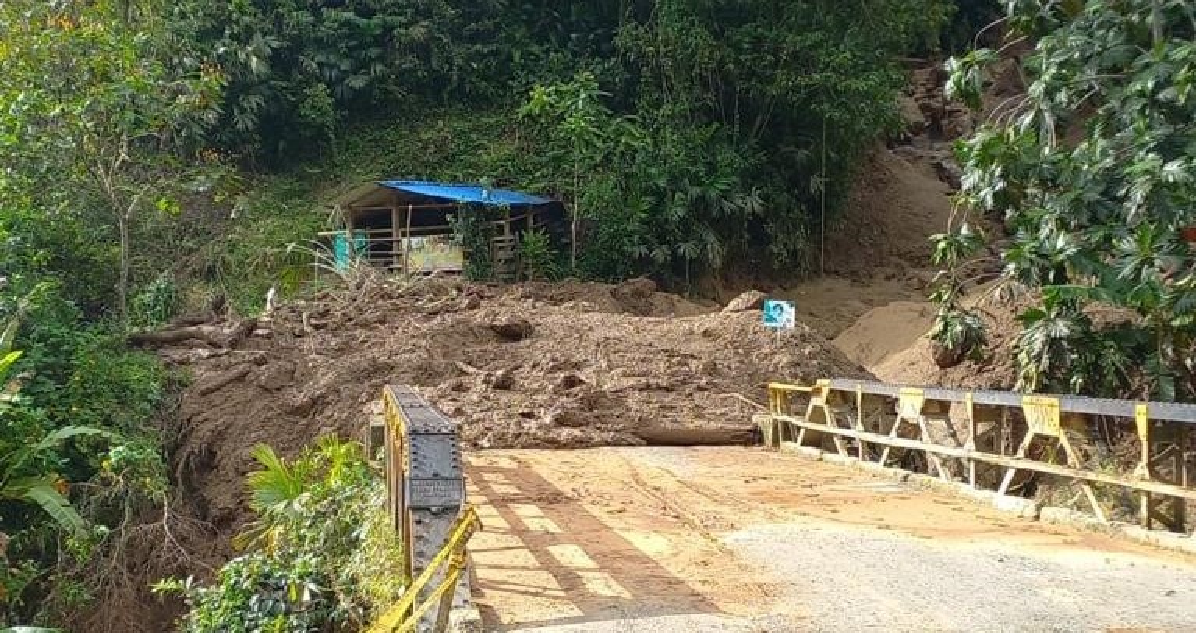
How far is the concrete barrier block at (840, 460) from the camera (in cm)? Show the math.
Endpoints: (821, 456), (859, 463)
Physical span ≈ 39.6 cm
Span in the image = √((859 − 821)² + (463 − 456)²) = 39 px
Focal length ≈ 1110 px
Depth = focal length × physical span / span in the image = 1110 × 39.6 / 39 = 1127.1 cm
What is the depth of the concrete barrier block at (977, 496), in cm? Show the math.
Endpoints: (954, 487), (1001, 501)
Physical span ≈ 39.3 cm
Span in the image = √((1001 − 954)² + (501 − 487)²) = 49 px
Depth = focal length × physical span / span in the image = 1110 × 39.3 / 49 = 890.3 cm
